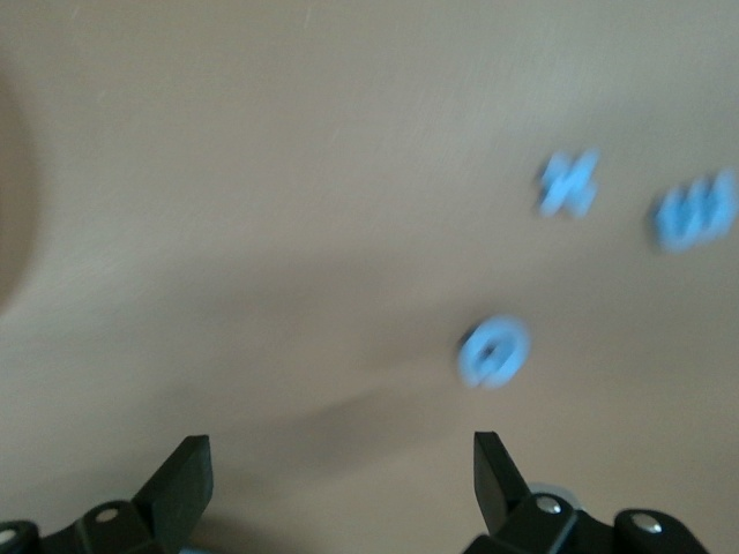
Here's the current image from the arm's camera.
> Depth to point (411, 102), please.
about 22.2 cm
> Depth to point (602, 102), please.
about 22.4 cm
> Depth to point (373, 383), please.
about 24.2 cm
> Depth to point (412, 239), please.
about 23.2 cm
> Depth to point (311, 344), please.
about 23.9 cm
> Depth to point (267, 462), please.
about 24.7 cm
